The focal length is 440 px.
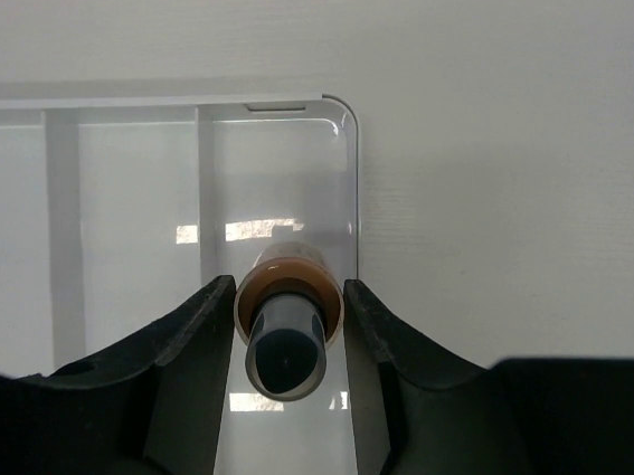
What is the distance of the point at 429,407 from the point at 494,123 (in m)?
0.252

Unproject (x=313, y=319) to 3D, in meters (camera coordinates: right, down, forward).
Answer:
(-0.001, 0.021, 0.113)

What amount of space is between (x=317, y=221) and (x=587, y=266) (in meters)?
0.160

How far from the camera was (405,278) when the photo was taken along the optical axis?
256 mm

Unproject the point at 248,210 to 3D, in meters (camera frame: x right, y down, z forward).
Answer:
(-0.039, -0.015, 0.252)

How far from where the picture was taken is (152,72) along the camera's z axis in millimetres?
252

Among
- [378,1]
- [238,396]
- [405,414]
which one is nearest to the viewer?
[405,414]

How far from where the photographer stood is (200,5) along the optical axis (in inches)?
9.87

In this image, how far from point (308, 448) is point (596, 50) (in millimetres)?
284

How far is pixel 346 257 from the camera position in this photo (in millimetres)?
254

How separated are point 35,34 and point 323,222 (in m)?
0.205

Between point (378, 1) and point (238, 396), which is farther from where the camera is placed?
point (378, 1)

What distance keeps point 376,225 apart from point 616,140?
14.6 centimetres

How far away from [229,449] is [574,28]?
0.283 metres

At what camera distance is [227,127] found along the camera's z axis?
9.86 inches

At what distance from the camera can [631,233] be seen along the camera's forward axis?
0.836 ft

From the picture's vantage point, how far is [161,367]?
0.073m

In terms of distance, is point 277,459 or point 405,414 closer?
point 405,414

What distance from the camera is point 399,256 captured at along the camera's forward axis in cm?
25.6

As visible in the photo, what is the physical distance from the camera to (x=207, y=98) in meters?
0.220

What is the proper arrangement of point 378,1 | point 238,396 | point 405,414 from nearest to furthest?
point 405,414 → point 238,396 → point 378,1

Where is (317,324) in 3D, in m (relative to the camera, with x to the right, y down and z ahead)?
(0.000, 0.022, 0.109)
